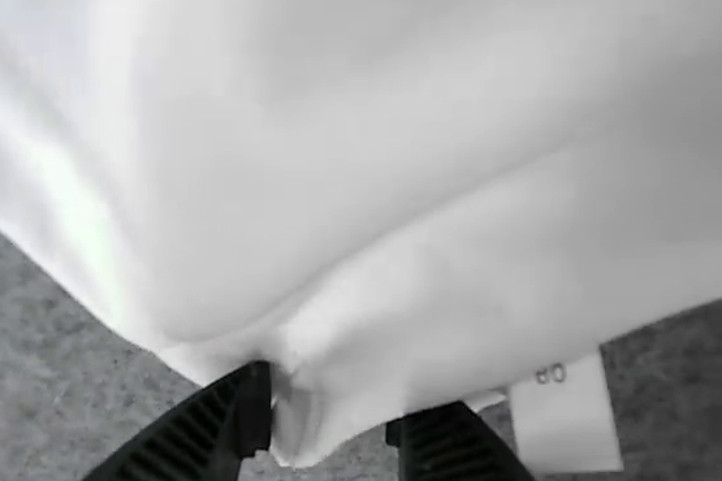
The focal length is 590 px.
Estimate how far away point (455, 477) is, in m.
0.09
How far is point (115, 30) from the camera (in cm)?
9.1
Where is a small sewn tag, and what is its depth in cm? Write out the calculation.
Location: (561, 407)
Edges: (552, 364), (573, 472)
Size in pixels = sqrt((573 - 552)^2 + (472 - 364)^2) = 110 px
Physical size ≈ 2.1 cm
Depth = focal length * physical size / size in pixels = 590 * 2.1 / 110 = 11.3 cm
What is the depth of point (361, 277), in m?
0.11
